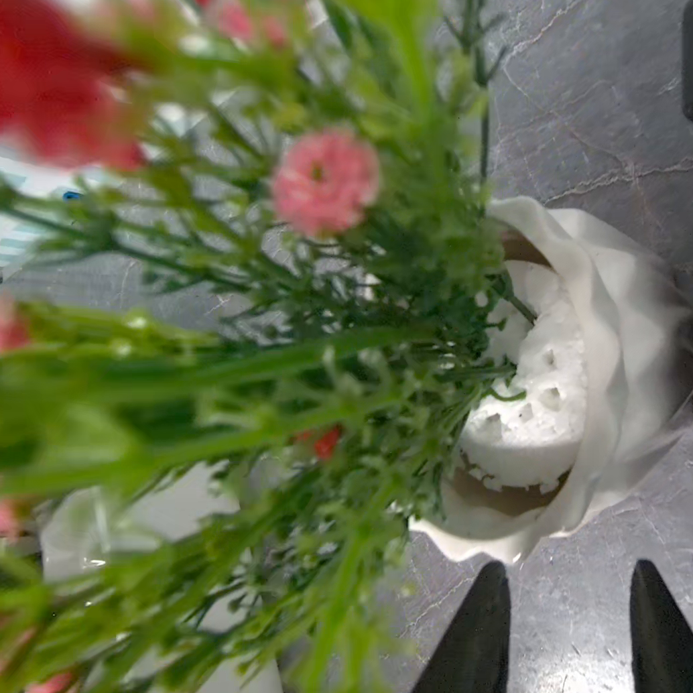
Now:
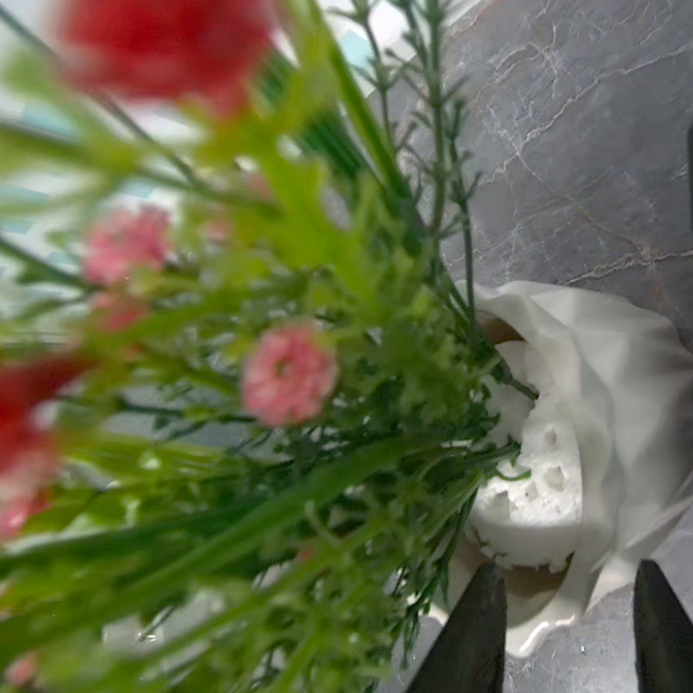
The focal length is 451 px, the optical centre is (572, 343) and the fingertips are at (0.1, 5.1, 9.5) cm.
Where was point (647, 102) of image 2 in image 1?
[638, 15]
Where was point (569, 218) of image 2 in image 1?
[554, 134]
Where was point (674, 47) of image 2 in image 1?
out of view
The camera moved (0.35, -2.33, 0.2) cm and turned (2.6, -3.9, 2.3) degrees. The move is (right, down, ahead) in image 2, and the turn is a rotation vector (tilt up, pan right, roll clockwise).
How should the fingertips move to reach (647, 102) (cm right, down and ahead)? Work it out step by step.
Match in image 1: (638, 15)
Lens distortion: small, but non-square pixels can throw off triangulation
Depth by eye ≈ 17.1 cm
Right of the camera ≈ 2.8 cm
Down from the camera ≈ -8.5 cm
From the fingertips = (right, down, depth) − fingertips = (2.8, -8.5, 17.1) − (0.1, 5.1, 9.5) = (2.7, -13.6, 7.6) cm
Is that point where the fingertips would close? no
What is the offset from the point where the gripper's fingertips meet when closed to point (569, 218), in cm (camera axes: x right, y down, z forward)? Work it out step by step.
Match in image 1: (554, 134)
Lens distortion: small, but non-square pixels can throw off triangulation
Depth by eye ≈ 18.8 cm
Right of the camera ≈ -0.1 cm
Down from the camera ≈ -4.9 cm
From the fingertips = (right, down, depth) − fingertips = (-0.1, -4.9, 18.8) − (0.1, 5.1, 9.5) = (-0.2, -10.0, 9.3) cm
Is that point where the fingertips would close? no
